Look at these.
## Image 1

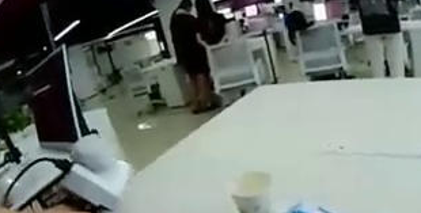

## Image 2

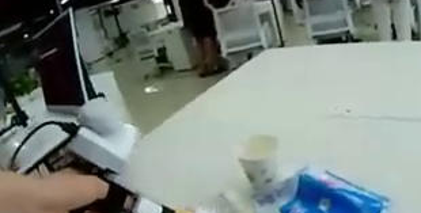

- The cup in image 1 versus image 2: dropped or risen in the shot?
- Dropped.
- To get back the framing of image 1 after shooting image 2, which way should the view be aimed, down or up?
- Up.
